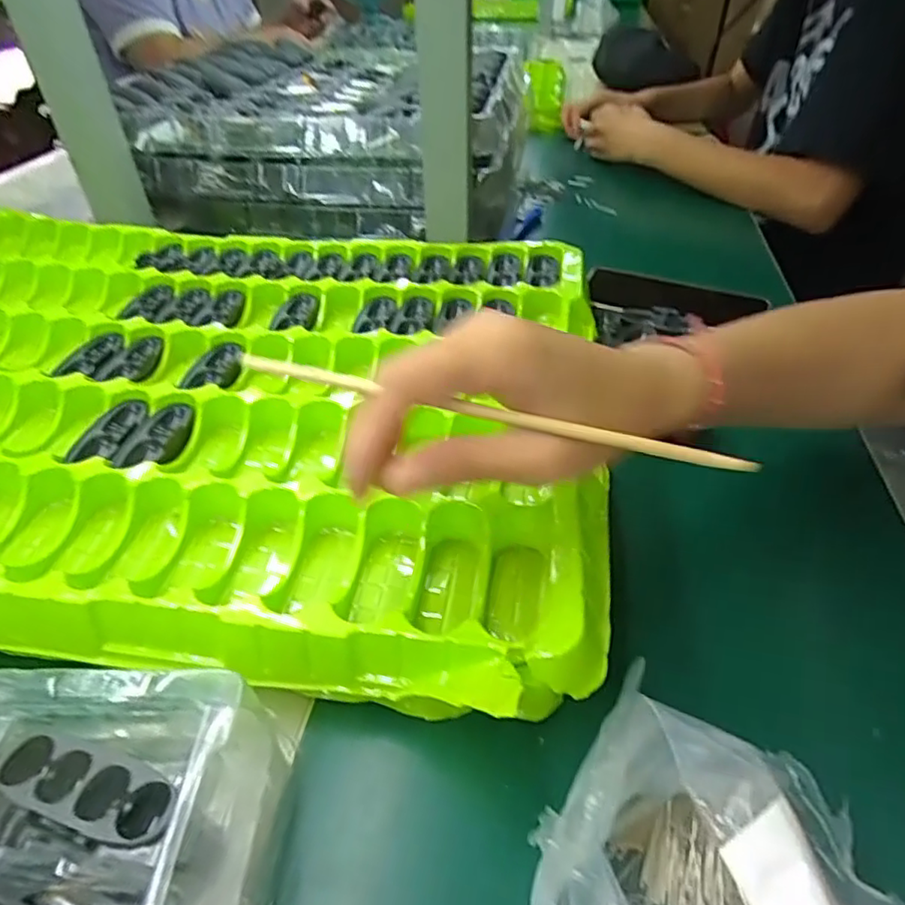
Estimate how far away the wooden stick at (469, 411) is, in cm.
22.0
